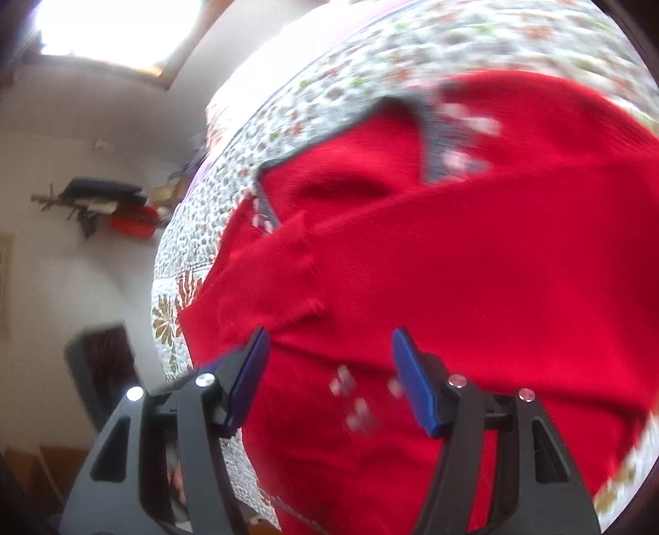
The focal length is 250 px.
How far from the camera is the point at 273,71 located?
72.8 cm

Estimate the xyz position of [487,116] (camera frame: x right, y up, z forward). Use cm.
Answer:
(8.6, 8.5, 10.0)

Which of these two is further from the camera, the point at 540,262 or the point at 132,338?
the point at 132,338

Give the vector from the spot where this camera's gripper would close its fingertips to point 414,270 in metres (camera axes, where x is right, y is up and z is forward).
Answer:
(0.049, 0.036, 0.018)

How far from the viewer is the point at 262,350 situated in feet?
0.37

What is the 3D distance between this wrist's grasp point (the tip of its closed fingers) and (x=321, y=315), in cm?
7.0

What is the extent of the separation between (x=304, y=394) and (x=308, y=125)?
24.6cm

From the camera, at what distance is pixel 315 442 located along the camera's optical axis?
209 mm

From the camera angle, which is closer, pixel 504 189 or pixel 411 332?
pixel 504 189

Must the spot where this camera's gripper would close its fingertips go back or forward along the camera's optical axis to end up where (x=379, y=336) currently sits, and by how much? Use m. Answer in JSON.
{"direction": "forward", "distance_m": 0.037}

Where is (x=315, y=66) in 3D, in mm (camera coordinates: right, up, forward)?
(-15, 189, 178)

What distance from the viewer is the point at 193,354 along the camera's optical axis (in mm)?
361

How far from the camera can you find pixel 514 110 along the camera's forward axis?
0.09 m

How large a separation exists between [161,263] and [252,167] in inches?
21.40

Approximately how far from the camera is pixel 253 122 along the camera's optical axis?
255mm

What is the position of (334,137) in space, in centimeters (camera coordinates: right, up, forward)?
(0.2, 10.2, 17.5)

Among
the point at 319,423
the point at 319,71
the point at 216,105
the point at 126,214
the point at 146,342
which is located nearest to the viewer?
the point at 319,71

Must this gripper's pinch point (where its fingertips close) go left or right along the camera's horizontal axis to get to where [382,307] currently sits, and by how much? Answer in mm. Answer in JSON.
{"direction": "right", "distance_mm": 32}

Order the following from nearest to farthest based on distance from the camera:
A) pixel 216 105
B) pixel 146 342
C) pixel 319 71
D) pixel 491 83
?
pixel 491 83 < pixel 319 71 < pixel 216 105 < pixel 146 342

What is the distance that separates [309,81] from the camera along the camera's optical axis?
0.18 metres

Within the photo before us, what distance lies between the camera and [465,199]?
0.393 feet

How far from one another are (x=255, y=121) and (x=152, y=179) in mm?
2571

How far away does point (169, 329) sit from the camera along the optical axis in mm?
549

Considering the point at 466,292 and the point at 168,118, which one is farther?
the point at 168,118

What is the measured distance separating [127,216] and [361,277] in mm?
2262

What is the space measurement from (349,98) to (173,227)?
593 mm

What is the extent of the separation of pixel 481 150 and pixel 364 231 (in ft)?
0.31
